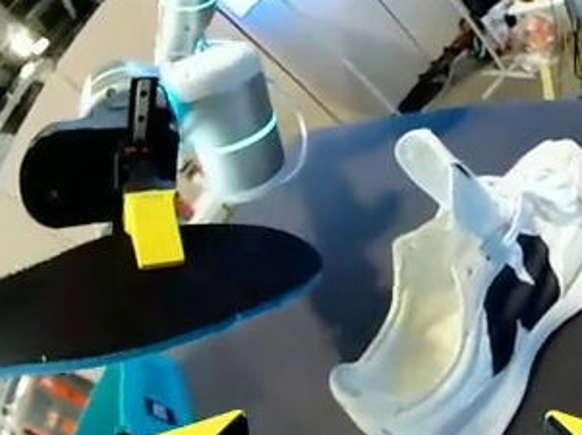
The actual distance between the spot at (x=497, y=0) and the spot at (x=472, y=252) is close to 2665 millimeters.
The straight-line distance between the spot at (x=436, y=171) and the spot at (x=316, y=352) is 302 millimeters.
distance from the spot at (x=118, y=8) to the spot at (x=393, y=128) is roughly 1969 millimeters
